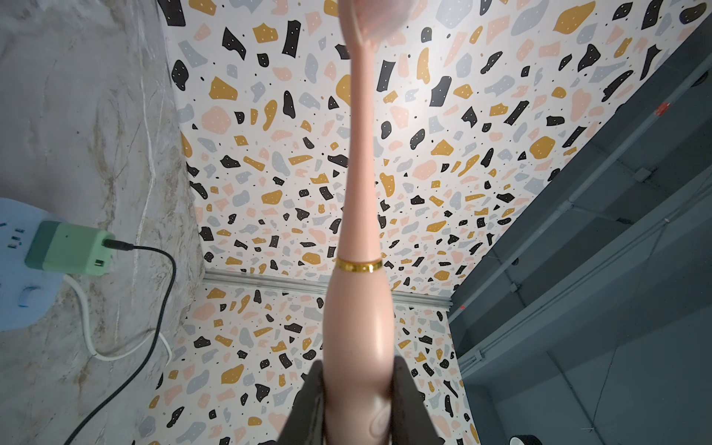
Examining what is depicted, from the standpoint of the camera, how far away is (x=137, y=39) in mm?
346

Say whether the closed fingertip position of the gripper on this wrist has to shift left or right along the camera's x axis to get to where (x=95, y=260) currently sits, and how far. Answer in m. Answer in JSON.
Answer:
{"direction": "left", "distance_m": 0.236}

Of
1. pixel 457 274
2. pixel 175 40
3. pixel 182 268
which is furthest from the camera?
pixel 457 274

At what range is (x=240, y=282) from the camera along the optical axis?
2.798ft

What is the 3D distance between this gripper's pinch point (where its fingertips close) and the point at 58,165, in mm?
369

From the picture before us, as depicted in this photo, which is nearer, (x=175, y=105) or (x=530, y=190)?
(x=175, y=105)

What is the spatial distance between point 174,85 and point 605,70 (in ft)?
2.853

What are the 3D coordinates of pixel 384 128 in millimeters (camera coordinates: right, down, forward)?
(74, -220, 571)

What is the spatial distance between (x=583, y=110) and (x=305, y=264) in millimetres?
839

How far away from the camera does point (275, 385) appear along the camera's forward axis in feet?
2.317

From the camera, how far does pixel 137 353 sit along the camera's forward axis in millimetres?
463

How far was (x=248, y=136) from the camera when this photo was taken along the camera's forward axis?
0.559 meters

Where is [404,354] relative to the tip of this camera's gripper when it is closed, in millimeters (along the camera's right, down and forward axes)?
(190, 367, 810)

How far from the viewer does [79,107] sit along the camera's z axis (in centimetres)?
27.6

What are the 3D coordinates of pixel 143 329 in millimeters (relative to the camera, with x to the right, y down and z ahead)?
(-394, 173, 472)

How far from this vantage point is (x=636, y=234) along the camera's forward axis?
1.742 meters

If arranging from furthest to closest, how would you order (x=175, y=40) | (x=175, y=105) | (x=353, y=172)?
(x=175, y=105) > (x=175, y=40) > (x=353, y=172)

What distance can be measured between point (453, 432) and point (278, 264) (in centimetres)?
76.2

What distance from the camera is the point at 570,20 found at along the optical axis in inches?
17.93

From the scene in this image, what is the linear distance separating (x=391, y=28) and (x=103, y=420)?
2.022 feet

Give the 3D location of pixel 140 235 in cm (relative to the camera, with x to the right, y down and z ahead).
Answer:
(-35.7, 0.6, 42.2)

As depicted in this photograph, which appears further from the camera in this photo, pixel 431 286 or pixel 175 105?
pixel 431 286

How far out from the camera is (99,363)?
0.369m

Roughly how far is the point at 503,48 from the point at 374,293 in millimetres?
602

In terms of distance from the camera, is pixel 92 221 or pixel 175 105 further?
pixel 175 105

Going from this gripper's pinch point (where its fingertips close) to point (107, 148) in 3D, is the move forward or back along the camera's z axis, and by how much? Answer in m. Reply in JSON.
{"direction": "forward", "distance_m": 0.226}

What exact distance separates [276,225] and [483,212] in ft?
2.067
